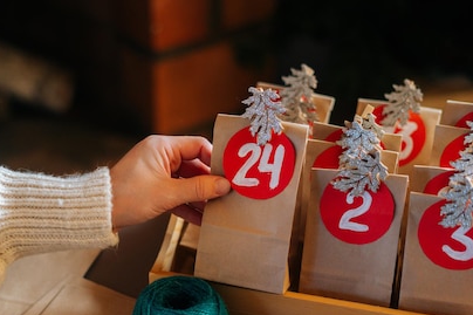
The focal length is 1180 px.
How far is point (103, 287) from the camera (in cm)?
115.4
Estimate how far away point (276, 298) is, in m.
1.06
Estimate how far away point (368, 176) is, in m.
1.02
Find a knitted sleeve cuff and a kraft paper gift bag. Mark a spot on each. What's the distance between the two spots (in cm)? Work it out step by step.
Knitted sleeve cuff: pixel (48, 212), depth ≈ 108.1 cm
Kraft paper gift bag: pixel (252, 210), depth ≈ 105.5 cm
Difference across the image ≈ 18.4 cm
Depth difference = 108.1 - 105.5 = 2.6 cm
Straight-line distance = √(difference across the image² + depth difference²) = √(18.4² + 2.6²) = 18.6 cm
